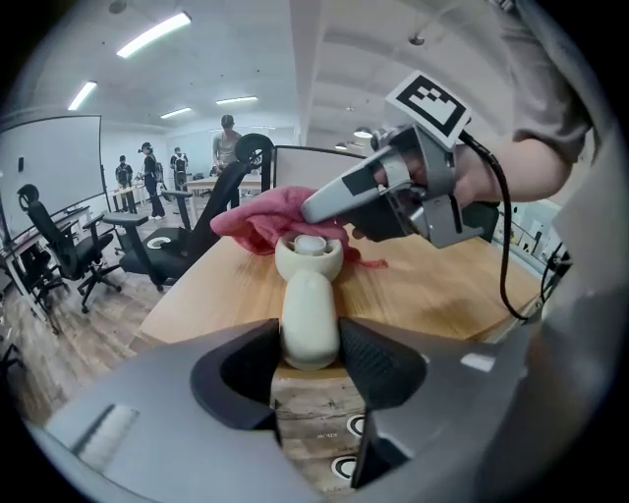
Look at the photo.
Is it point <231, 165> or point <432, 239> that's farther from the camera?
point <231, 165>

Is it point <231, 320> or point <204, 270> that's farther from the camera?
point <204, 270>

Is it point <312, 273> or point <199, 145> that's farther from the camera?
point <199, 145>

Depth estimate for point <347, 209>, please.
13.0 centimeters

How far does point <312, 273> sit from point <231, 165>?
59.7 centimeters

